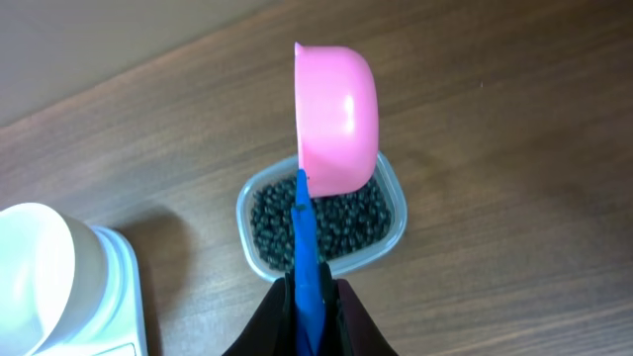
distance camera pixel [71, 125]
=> 20.6 inches
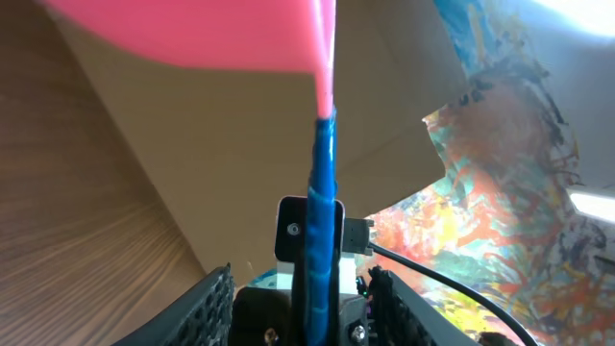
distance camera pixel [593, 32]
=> 85.9 inches
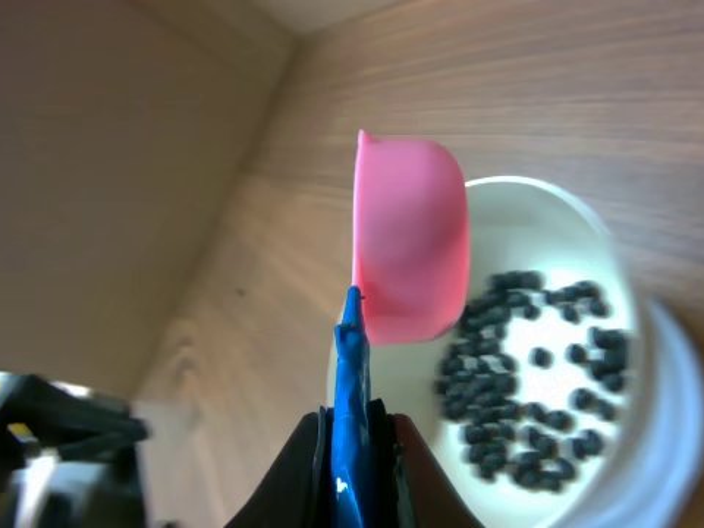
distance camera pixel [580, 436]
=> 8.5 inches
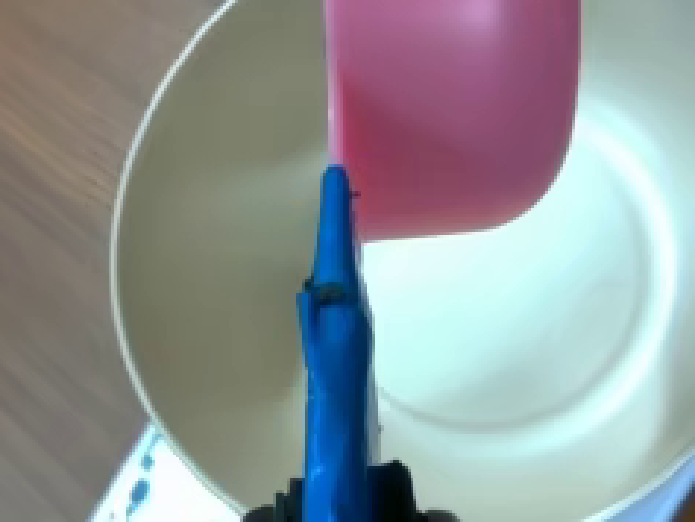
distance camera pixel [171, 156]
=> 10.4 inches
